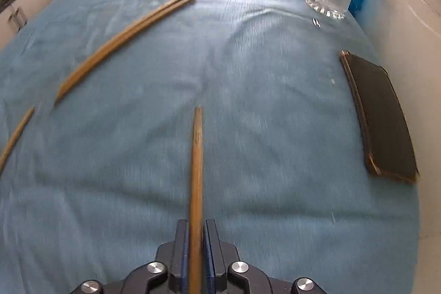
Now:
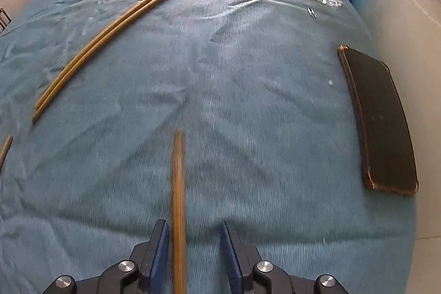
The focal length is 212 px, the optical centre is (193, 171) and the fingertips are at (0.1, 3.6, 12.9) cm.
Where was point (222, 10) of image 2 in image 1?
[236, 17]
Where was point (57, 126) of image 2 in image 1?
[79, 107]
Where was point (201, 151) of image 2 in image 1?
[218, 131]
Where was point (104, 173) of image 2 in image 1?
[125, 146]
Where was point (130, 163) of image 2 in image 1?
[150, 138]
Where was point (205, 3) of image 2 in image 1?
[221, 11]
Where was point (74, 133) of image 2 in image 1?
[96, 113]
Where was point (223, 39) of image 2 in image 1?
[237, 41]
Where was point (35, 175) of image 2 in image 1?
[54, 148]
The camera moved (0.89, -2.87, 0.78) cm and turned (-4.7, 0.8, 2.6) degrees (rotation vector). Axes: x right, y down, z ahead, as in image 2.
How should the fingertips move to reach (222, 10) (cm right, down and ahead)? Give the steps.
Match in image 1: (236, 17)
Lens distortion: too large to triangulate
Depth by eye ≈ 18.3 cm
Right of the camera ≈ 3.2 cm
Down from the camera ≈ -17.8 cm
From the fingertips = (right, down, depth) − fingertips = (3.2, -17.8, 18.3) − (0.1, 3.6, 12.9) = (3.1, -21.4, 5.4) cm
Between the fingers? no
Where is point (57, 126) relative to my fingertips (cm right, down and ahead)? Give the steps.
Match in image 1: (79, 107)
Lens distortion: large, but it has little effect on this depth
With the camera's turn undone = (79, 107) rotated by (4.7, -0.8, -2.6) degrees = (69, 92)
Parallax in y = 92 − 126 = -34 px
Pixels from centre = 92 − 171 = -79 px
Depth = (focal length × move down − pixels from centre × move ahead) / parallax = (212 × (-2.87) − (-79) × 0.78) / (-34) = (-608.44 − (-61.62)) / (-34) = -546.82 / (-34) = 16.1 cm
Right of the camera ≈ -12.4 cm
Down from the camera ≈ -4.0 cm
From the fingertips = (right, down, depth) − fingertips = (-12.4, -4.0, 16.1) − (0.1, 3.6, 12.9) = (-12.5, -7.6, 3.2) cm
Between the fingers? no
